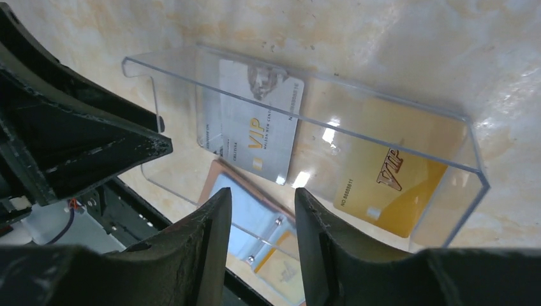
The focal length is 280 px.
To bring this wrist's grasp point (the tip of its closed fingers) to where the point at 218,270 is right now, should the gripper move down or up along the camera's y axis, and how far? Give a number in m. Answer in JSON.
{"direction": "down", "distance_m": 0.024}

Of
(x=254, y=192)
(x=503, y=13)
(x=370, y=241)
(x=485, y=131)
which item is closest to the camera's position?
(x=370, y=241)

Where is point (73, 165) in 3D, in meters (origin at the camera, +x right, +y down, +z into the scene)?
(-0.125, 0.007, 0.173)

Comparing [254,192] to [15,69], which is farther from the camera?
[254,192]

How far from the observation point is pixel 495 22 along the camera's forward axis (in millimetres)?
124

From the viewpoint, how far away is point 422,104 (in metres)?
0.153

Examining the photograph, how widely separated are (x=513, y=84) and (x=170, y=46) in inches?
8.99

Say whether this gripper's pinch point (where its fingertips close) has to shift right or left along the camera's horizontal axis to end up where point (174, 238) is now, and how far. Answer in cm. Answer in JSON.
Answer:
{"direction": "left", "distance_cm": 2.4}

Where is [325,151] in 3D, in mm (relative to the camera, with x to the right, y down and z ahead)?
(39, -2, 197)

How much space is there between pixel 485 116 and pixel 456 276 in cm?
14.5

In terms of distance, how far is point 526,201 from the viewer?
14.8cm

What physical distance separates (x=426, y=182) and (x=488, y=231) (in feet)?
0.152

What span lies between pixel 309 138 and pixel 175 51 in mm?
133

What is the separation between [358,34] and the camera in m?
0.154

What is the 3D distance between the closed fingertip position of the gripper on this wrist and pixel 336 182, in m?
0.076

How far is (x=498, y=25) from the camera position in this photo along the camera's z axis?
0.405ft

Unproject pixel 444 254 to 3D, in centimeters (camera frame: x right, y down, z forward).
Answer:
(2.1, 1.2, 3.3)

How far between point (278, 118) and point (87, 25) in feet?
0.733

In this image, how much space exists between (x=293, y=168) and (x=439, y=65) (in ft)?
0.390

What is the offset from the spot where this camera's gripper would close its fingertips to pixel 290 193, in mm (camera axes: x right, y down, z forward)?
(21, 12, 83)

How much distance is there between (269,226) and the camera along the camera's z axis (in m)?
0.251

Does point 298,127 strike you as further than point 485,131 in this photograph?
Yes

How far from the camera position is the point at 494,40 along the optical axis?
0.415 ft

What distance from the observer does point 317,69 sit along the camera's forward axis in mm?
174

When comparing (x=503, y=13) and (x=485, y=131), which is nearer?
(x=503, y=13)

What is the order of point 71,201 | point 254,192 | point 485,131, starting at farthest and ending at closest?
point 71,201 → point 254,192 → point 485,131

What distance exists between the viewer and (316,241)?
0.277 ft
